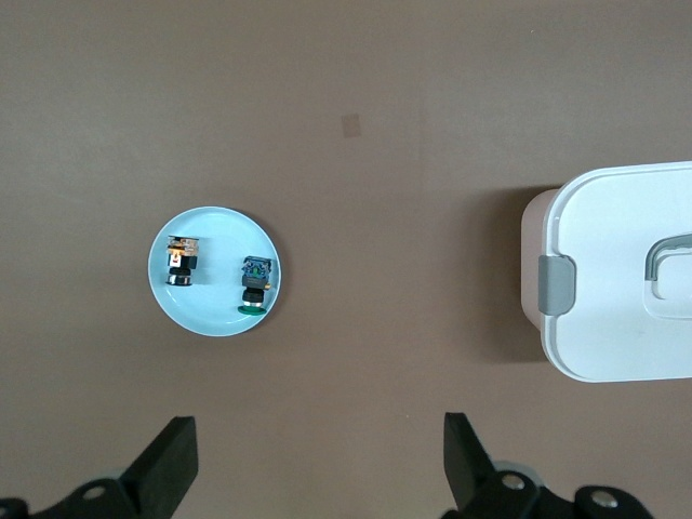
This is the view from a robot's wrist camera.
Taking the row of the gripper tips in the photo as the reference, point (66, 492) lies below it.
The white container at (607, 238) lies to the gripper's right.
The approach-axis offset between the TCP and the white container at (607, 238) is 0.285 m.
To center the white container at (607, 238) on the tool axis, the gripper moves 0.283 m to the right and 0.065 m up.
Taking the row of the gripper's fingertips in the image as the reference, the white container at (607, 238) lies above it.
